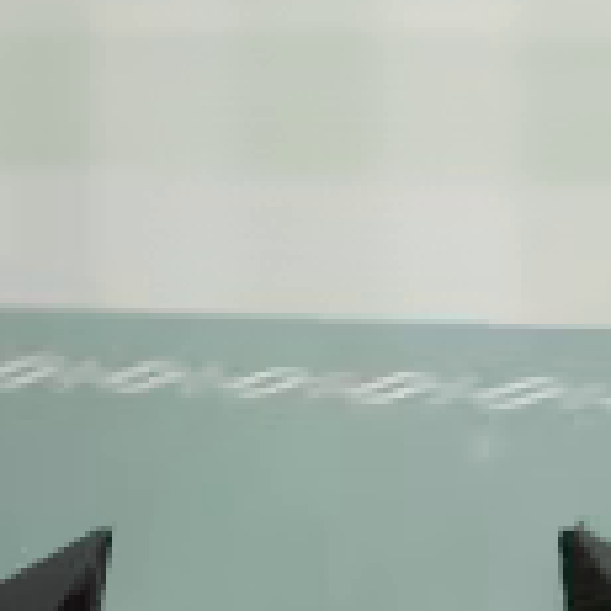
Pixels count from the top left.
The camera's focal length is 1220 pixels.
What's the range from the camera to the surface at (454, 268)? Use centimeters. 35.2cm, roughly.
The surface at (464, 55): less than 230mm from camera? no
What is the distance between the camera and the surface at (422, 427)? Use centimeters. The depth is 35.5cm.
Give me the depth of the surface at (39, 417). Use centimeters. The camera is 36.6cm from the surface at (39, 417).
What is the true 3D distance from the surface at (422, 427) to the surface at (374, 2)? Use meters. Close to 0.123m.
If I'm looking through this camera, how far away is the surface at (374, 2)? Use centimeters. The surface at (374, 2) sits about 34.9cm away.
